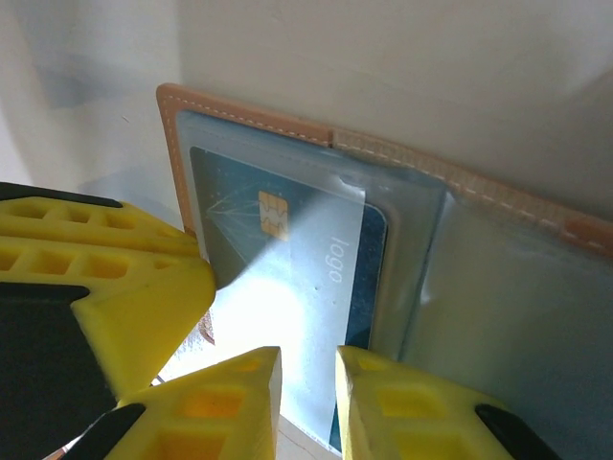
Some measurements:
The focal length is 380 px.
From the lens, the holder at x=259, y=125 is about 87 mm away.
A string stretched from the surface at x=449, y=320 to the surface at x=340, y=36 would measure 57 mm.
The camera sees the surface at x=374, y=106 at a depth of 69 mm.
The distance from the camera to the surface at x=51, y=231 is 102 mm.
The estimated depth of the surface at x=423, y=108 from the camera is 63 mm.
